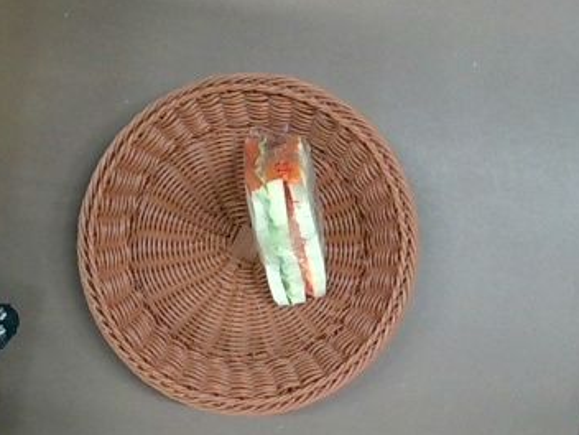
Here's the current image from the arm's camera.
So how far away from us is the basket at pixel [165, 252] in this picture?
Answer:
57.4 cm
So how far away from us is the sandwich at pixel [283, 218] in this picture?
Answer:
48.8 cm
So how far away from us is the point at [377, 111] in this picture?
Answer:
60.9 cm
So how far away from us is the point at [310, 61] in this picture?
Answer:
60.4 cm
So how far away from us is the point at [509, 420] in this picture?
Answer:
61.6 cm
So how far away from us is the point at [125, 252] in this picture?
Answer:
56.8 cm
